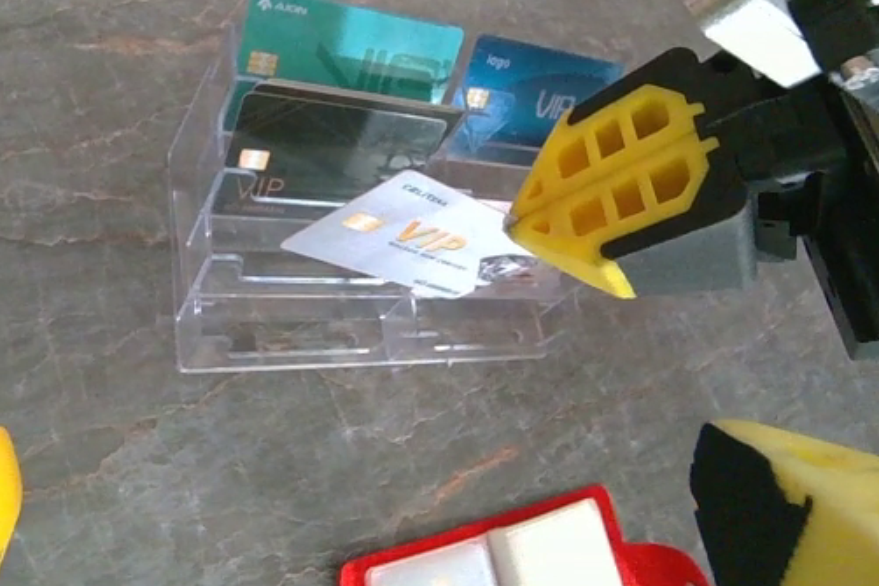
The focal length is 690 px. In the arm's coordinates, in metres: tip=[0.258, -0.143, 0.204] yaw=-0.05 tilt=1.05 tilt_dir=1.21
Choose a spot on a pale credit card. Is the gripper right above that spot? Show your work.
Pale credit card: at (394, 235)
Where the gripper would land: (101, 540)
Error right in the picture ≈ 0.061 m
Error up in the picture ≈ 0.087 m
Picture right, in the arm's axes = (cos(yaw), sin(yaw)) = (cos(-0.05), sin(-0.05)) = (0.999, -0.050)
Picture up, in the arm's axes = (-sin(yaw), cos(yaw)) = (0.050, 0.999)
Move = error right × picture right + error up × picture up = 0.061 × (0.999, -0.050) + 0.087 × (0.050, 0.999) = (0.065, 0.084) m
New position = tip + move = (0.258, -0.143) + (0.065, 0.084) = (0.323, -0.059) m
Length of the move = √(0.065² + 0.084²) = 0.106 m
Lined up (within 0.02 m)? 0.106 ≥ 0.02, so no
